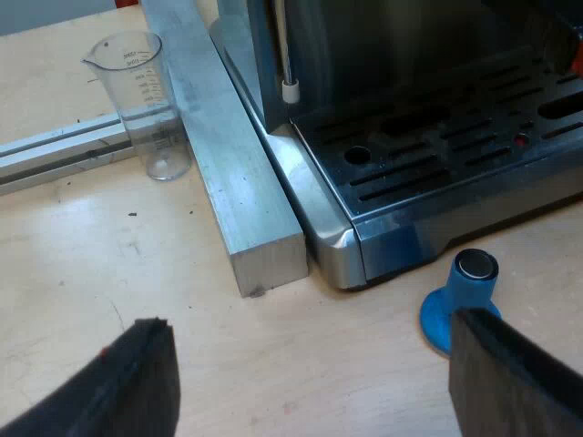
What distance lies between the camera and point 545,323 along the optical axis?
36.4 cm

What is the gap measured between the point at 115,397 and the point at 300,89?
350 mm

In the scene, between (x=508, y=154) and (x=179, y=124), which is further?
(x=179, y=124)

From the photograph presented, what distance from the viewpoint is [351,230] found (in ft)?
1.169

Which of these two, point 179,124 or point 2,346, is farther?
point 179,124

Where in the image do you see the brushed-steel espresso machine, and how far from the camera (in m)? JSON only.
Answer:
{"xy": [410, 182], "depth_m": 0.378}

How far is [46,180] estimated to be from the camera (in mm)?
489

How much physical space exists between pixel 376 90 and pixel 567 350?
232 mm

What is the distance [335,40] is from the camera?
391 mm

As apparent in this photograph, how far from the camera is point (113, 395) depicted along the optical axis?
0.085 metres

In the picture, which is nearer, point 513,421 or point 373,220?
point 513,421

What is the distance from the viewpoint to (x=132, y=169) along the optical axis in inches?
19.40

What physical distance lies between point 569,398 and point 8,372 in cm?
38.1

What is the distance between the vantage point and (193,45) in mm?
517

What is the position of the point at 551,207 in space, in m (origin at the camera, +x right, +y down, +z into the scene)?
(0.193, -0.019, 0.426)

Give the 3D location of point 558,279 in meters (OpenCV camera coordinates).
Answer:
(0.180, 0.033, 0.385)

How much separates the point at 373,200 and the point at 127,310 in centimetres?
19.2

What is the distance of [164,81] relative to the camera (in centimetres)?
41.7
